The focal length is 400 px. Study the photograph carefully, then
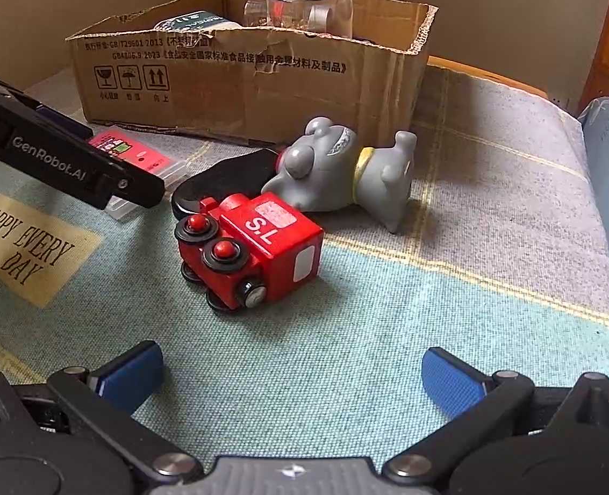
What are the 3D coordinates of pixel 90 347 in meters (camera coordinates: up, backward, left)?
(-0.042, -0.149, 0.091)

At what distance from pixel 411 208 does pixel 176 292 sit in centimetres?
13.5

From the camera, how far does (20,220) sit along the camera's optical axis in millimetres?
204

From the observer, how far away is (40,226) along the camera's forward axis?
0.200 meters

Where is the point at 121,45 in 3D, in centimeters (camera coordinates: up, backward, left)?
(13.8, -22.5, 12.3)

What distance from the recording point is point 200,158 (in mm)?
249

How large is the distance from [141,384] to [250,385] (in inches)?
1.81

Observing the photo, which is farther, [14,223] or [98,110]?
[98,110]

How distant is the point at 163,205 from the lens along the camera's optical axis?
214 mm

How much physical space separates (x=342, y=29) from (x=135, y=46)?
0.440 feet

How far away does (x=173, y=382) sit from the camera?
142mm

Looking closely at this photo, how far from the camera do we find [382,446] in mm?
128

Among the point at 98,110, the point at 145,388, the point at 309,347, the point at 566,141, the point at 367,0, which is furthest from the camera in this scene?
the point at 367,0

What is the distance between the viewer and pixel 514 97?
367mm

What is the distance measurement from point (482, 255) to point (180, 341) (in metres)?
0.155

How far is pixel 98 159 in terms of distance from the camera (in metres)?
0.138

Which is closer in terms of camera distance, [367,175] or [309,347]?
[309,347]

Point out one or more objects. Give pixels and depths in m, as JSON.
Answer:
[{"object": "glossy red toy train", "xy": [253, 253], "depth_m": 0.156}]
